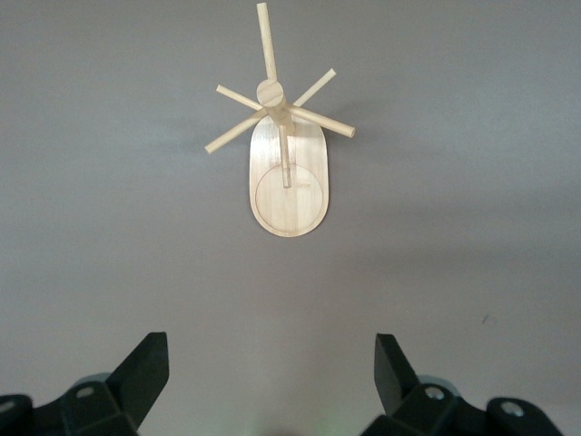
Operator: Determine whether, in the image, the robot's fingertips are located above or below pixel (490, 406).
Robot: above
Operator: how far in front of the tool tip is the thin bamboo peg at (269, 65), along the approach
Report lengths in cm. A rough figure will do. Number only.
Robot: 21
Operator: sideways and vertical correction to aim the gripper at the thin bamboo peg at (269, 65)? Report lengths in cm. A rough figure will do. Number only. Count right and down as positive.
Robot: -1, -20
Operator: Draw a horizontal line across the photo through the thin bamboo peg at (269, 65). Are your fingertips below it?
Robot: yes
